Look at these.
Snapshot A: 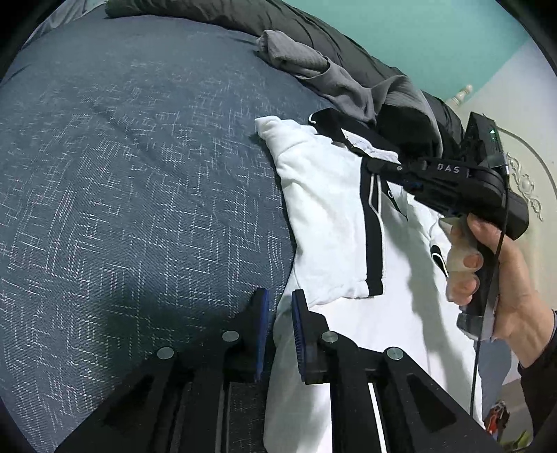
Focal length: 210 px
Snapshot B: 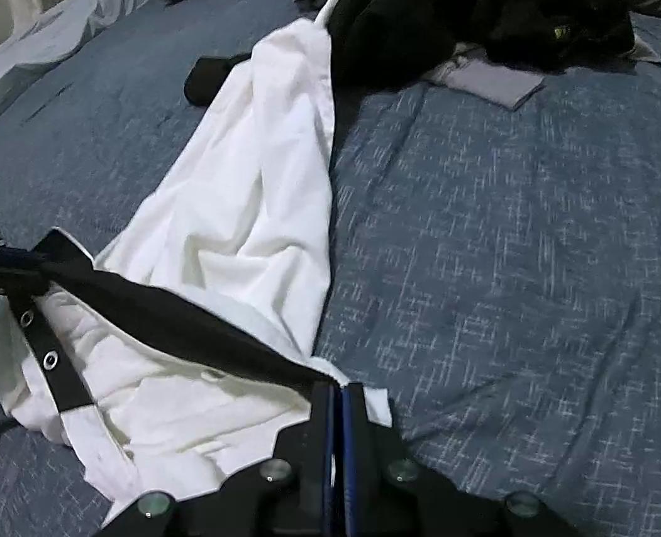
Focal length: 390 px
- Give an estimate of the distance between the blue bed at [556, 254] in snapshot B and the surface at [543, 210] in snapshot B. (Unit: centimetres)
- 3.6 cm.
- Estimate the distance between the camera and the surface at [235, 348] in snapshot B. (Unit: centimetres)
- 16.1 cm.
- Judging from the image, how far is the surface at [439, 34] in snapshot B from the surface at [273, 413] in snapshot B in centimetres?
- 35.3 cm.
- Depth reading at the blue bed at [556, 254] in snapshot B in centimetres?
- 20.9 cm.
